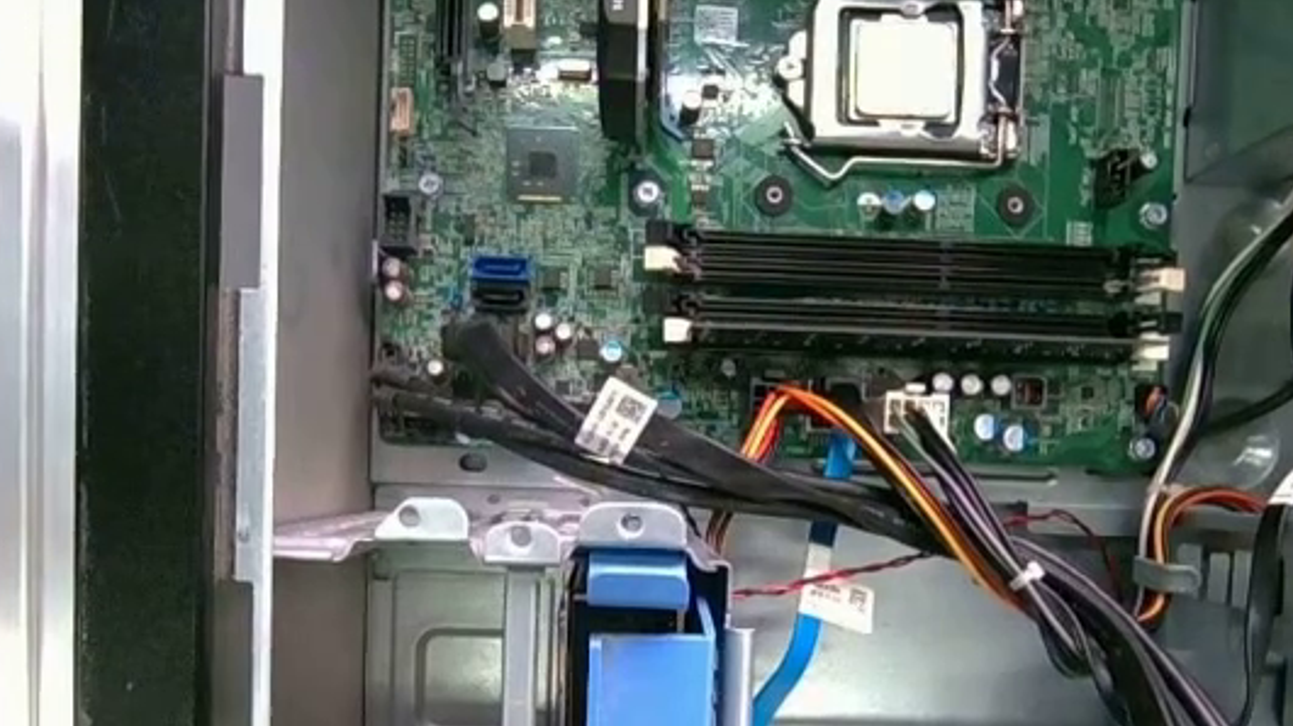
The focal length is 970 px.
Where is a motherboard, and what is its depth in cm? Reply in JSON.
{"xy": [729, 154], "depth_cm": 29.3}
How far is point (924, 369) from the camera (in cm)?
29.1
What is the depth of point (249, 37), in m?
0.143
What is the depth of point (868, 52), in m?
0.289
